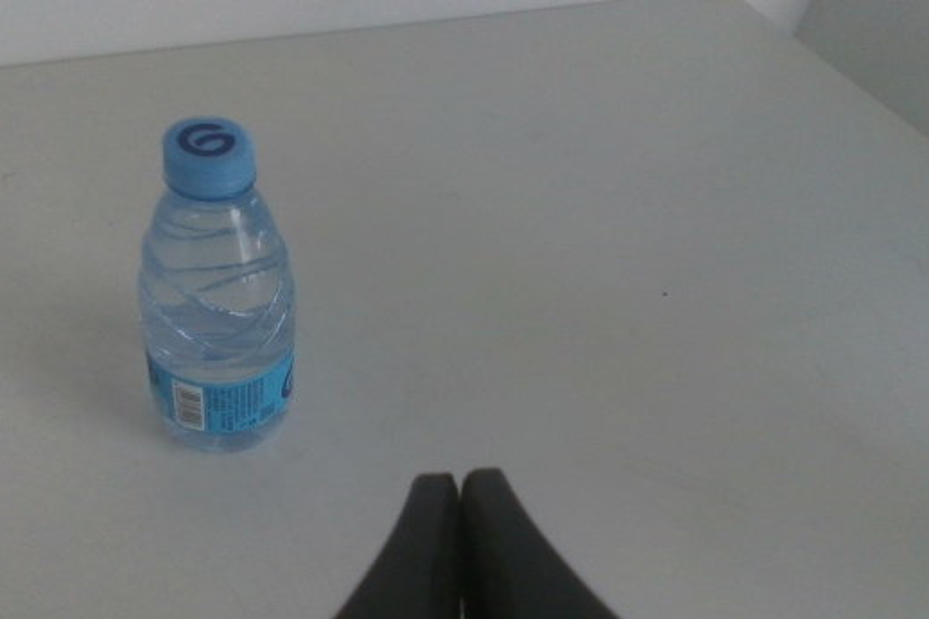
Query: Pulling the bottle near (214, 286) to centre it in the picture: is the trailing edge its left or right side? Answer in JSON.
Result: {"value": "left"}
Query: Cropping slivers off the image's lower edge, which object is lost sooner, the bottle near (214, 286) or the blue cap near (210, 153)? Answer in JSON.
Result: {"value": "the bottle"}
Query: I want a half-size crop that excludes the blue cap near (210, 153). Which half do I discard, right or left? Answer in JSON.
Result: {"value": "left"}
